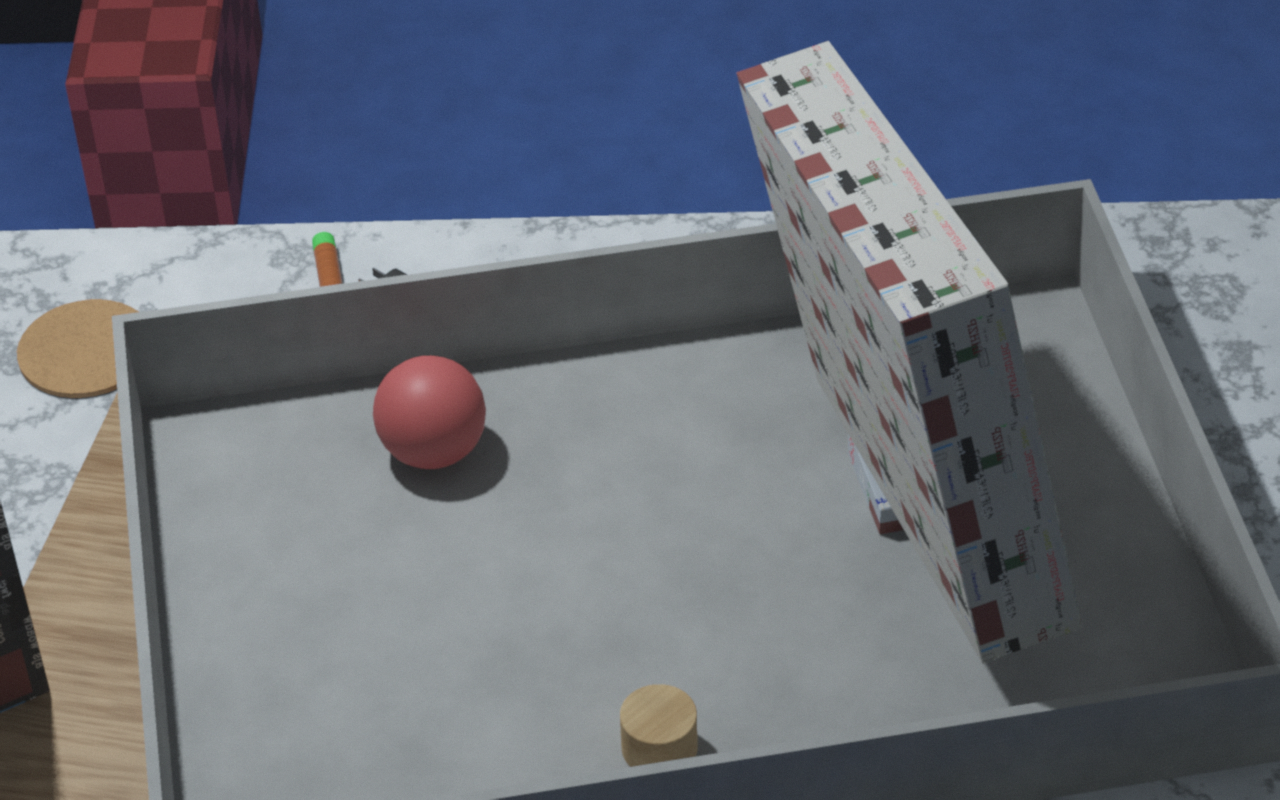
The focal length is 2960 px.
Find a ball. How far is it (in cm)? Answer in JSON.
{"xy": [429, 412], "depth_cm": 171.0}
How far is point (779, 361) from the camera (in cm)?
181.4
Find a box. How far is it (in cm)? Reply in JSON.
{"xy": [914, 349], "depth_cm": 142.7}
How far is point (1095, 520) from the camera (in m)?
1.713
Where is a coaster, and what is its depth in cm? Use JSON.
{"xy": [72, 349], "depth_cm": 183.7}
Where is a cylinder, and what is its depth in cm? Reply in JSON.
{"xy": [658, 725], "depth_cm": 157.6}
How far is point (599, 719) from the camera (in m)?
1.618
